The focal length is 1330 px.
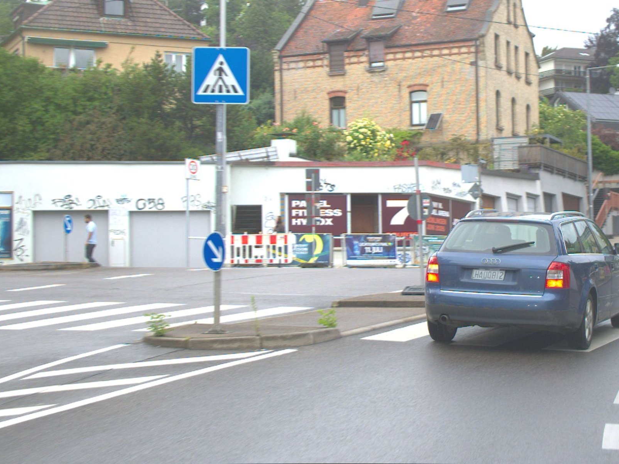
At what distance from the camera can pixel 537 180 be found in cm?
5644

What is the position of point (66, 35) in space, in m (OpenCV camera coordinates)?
(-11.08, -8.91, 60.70)

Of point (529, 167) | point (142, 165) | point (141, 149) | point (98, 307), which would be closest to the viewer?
point (98, 307)

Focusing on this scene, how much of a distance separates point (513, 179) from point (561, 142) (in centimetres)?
1172

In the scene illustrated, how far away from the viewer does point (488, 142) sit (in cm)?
6812

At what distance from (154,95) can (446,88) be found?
25.7 metres

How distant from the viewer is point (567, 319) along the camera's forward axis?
13018 mm

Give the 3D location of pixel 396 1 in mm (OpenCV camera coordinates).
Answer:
(4895, -12860, 74386)

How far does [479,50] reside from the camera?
6860 centimetres

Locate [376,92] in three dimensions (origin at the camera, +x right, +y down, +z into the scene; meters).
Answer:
(3.56, -7.39, 70.91)

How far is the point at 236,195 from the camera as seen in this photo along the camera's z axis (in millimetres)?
42055

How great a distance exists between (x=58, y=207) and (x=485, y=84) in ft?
105

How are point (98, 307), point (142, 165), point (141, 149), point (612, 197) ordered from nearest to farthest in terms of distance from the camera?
1. point (98, 307)
2. point (142, 165)
3. point (141, 149)
4. point (612, 197)

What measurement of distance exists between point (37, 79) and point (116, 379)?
127 feet

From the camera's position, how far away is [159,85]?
156ft

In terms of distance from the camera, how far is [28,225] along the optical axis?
139 feet

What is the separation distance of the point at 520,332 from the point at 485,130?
56.0m

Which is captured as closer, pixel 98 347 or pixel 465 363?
pixel 465 363

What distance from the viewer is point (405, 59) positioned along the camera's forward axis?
230 ft

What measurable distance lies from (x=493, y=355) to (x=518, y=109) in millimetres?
59311

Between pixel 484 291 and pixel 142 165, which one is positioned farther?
pixel 142 165

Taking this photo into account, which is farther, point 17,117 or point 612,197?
point 612,197

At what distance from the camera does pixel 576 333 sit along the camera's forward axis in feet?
43.3
